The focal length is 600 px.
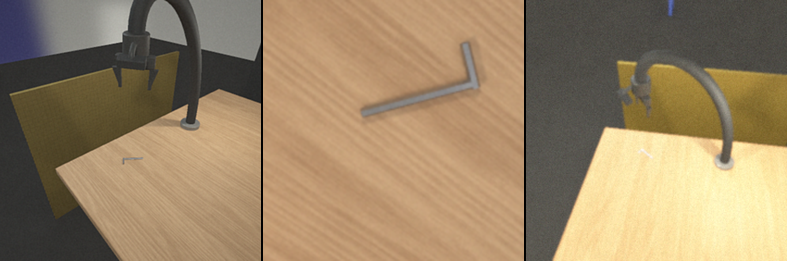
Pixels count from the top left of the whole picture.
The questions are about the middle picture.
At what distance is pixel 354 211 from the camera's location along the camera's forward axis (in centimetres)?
40.7

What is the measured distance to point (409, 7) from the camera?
372 mm

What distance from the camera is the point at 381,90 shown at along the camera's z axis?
385mm

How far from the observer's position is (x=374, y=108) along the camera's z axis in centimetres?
38.2

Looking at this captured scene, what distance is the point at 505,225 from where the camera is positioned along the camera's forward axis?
0.408 metres

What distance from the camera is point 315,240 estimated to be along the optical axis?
41.3cm

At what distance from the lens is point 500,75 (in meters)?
0.382

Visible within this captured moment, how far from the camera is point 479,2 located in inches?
14.57
